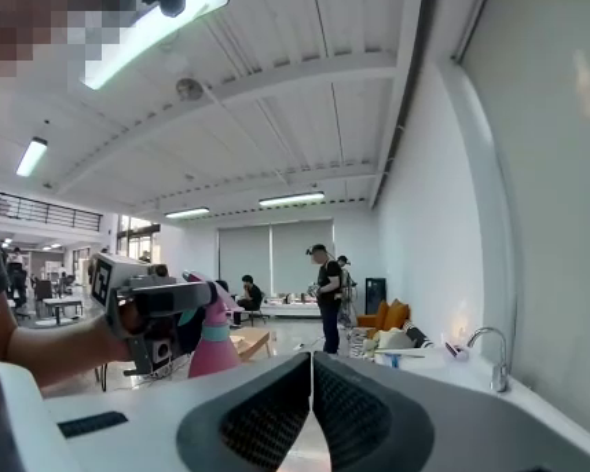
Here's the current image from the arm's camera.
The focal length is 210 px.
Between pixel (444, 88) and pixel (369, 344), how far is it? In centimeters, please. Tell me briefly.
The estimated distance from pixel (444, 88) to pixel (369, 344) is 212 centimetres.
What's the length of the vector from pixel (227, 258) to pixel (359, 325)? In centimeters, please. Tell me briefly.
As the crow flies, pixel (227, 258) to pixel (359, 325) is 331 centimetres.
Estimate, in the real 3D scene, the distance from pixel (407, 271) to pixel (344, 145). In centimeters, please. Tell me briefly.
The distance from pixel (407, 271) to pixel (344, 145) is 172 centimetres.
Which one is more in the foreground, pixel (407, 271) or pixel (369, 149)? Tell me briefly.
The nearer to the camera, of pixel (407, 271) and pixel (369, 149), is pixel (407, 271).
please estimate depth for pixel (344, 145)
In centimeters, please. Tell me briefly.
The range from the camera to pixel (344, 145) is 249 centimetres.
